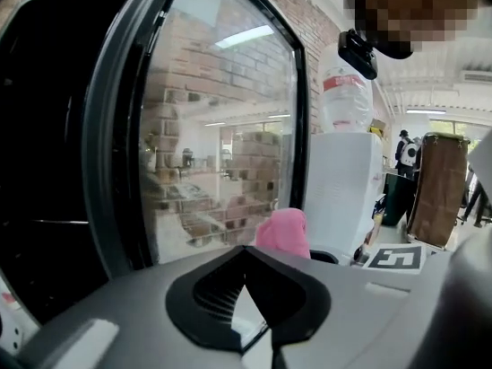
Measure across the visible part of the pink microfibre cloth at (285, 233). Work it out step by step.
Actual size ≈ 7.5 cm
Endpoints: (256, 233), (306, 233)
Apparent size = 306 − 256 = 50 px
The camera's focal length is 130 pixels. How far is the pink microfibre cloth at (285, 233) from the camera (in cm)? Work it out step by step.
Depth = focal length × actual size / apparent size = 130 × 7.5 / 50 = 19.5 cm
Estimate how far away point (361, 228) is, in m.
0.445
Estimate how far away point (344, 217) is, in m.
0.473
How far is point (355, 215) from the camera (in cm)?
43.5
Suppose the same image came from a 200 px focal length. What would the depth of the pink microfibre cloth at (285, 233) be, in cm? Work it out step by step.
Depth = focal length × actual size / apparent size = 200 × 7.5 / 50 = 30.0 cm
